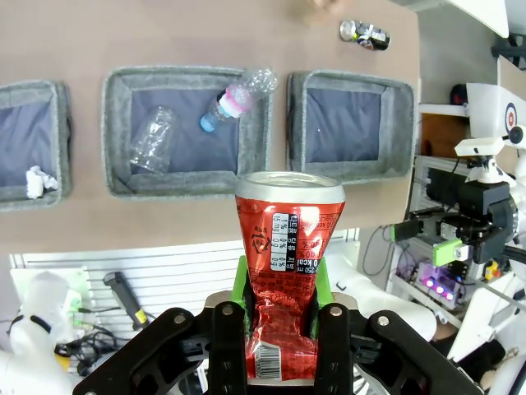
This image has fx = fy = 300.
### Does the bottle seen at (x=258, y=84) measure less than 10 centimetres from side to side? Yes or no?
yes

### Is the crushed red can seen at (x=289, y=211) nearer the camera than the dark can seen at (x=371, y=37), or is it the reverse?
the crushed red can

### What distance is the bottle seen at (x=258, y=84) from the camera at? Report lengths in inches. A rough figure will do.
17 inches

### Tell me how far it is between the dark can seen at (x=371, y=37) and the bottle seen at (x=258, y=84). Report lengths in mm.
325 millimetres

